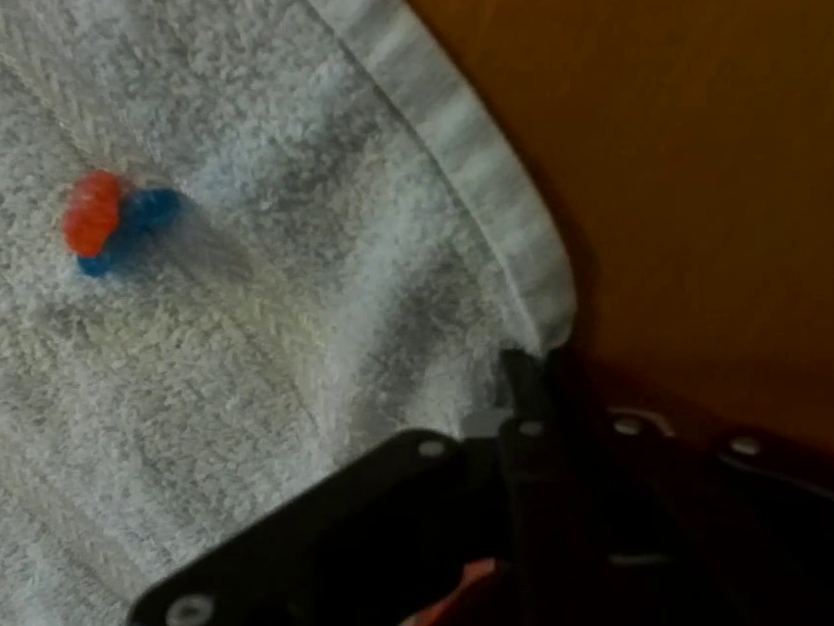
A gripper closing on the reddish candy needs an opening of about 1.2 cm.
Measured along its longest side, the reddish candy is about 2.0 cm.
